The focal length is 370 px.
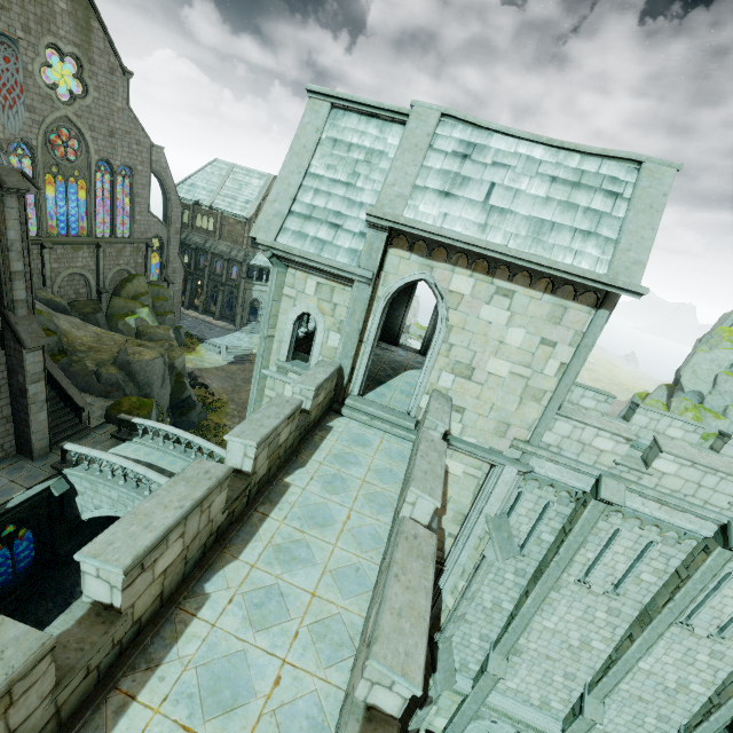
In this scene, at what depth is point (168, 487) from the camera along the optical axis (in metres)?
5.34

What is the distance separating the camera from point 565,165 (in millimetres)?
9102

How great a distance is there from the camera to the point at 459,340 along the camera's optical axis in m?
10.5

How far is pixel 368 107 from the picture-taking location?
10750mm

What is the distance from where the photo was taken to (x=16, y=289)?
14.9 meters

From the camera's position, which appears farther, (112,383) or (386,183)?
(112,383)

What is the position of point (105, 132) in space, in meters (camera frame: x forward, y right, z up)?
(31.83, -22.63, 20.34)

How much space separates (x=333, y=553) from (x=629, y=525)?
970 cm

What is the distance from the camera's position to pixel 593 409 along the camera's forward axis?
13.4 metres

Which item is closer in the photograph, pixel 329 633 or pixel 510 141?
pixel 329 633

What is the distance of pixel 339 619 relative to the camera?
19.0 feet

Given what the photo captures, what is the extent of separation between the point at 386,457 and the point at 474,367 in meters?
3.63

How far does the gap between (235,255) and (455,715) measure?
49.9 m

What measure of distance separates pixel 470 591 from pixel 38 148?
39.9 metres

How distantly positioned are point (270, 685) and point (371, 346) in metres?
8.25

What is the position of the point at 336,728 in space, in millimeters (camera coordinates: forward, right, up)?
(4461, -369, -4412)

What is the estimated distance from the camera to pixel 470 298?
1009 centimetres

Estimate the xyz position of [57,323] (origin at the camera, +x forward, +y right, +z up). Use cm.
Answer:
(2512, -2116, 294)

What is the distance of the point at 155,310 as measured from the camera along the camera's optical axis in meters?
39.6

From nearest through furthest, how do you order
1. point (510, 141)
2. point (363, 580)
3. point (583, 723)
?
point (363, 580) → point (510, 141) → point (583, 723)

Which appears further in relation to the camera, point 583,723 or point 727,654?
point 583,723

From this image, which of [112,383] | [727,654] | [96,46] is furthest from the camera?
[96,46]

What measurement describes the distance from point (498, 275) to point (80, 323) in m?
32.1
